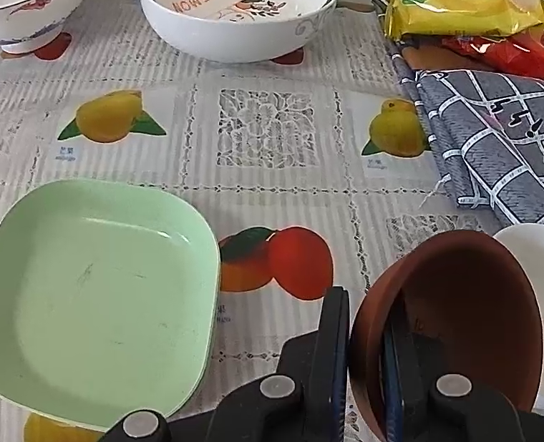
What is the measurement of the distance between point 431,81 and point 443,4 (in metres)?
0.12

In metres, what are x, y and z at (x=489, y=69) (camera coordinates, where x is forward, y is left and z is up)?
(0.431, -0.240, 0.171)

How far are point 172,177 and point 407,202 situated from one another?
176 mm

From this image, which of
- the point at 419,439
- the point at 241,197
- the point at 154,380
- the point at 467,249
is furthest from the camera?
the point at 241,197

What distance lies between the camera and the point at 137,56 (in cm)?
38.8

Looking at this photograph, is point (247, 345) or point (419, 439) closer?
point (419, 439)

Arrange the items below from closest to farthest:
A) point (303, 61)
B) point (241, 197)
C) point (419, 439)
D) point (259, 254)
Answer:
point (419, 439) → point (259, 254) → point (241, 197) → point (303, 61)

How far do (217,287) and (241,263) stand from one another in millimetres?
58

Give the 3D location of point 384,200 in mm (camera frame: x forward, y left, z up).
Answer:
(322, -84, 15)

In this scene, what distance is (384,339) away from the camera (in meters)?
0.10

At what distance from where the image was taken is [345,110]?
0.37 m

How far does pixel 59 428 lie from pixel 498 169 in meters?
0.33

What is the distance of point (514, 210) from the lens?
267 mm

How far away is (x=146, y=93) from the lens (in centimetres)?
35.4

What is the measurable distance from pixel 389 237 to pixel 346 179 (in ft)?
0.19

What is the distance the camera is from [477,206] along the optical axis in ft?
1.02

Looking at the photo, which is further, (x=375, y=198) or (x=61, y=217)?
(x=375, y=198)

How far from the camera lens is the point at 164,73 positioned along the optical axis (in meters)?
0.38

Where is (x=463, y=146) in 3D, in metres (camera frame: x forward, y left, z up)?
(0.307, -0.143, 0.056)

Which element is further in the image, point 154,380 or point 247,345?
point 247,345

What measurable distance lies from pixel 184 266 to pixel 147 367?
0.213 feet

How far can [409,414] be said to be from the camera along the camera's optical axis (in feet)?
0.23

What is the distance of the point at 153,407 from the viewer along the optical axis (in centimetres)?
21.6
